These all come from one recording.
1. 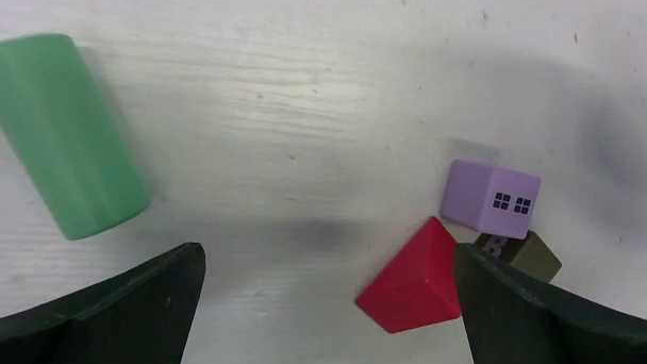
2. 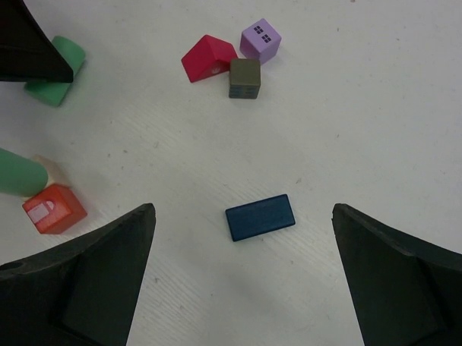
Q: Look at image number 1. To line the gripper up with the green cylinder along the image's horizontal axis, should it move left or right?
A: Left.
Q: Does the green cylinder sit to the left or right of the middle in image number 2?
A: Left.
